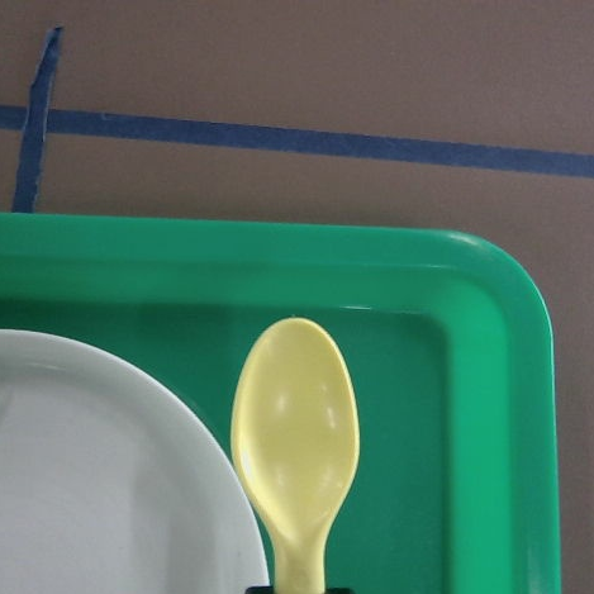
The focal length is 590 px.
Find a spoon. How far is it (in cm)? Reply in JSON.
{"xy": [297, 437], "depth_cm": 15.5}
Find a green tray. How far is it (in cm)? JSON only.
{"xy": [485, 272], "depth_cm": 20.1}
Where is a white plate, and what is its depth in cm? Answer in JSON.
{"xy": [80, 505], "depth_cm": 20.6}
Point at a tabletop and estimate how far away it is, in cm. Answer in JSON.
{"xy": [297, 63], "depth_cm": 24.2}
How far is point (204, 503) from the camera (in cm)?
20.3
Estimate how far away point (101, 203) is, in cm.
23.2
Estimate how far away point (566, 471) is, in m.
0.227
